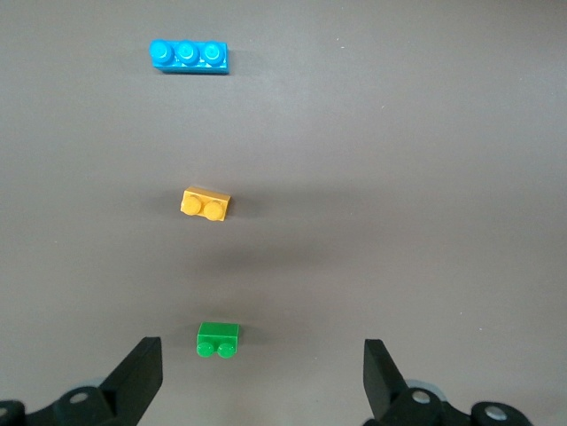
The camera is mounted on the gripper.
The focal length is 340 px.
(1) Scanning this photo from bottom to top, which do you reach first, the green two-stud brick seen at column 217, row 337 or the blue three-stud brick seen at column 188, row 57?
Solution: the green two-stud brick
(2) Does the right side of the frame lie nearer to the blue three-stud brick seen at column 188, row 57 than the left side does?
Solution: no
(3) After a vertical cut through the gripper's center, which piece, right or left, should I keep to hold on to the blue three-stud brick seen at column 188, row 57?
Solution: left
